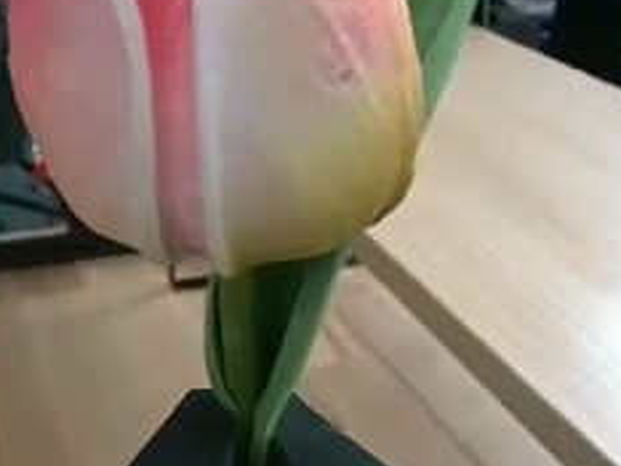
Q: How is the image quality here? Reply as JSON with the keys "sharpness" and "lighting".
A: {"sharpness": "soft and somewhat blurry", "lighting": "fairly bright, with a glare on the pale surface at the right"}
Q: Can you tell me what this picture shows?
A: A close-up of a pink, white and yellowish tulip with green leaves, held upright in front of a pale wooden surface and a light wood-look floor.
Q: Distance between the surface at (1, 310) and the pink tulip @ (201, 27) please
I need it in cm.
A: 44.1 cm
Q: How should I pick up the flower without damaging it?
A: Gently, by the green stem
